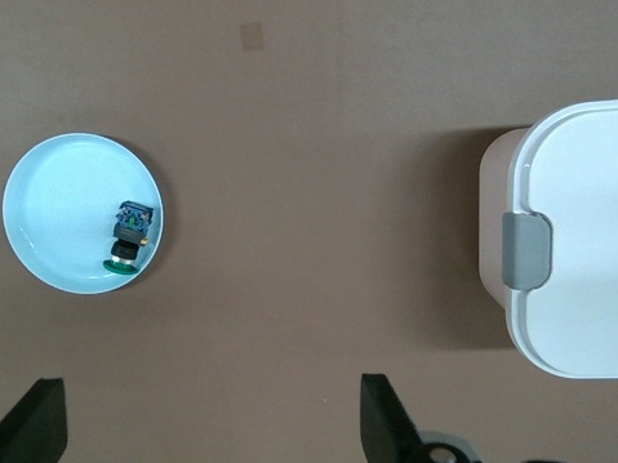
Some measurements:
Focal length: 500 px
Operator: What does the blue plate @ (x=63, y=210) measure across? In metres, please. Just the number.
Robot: 0.189
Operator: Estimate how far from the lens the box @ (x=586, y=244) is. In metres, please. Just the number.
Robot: 0.406
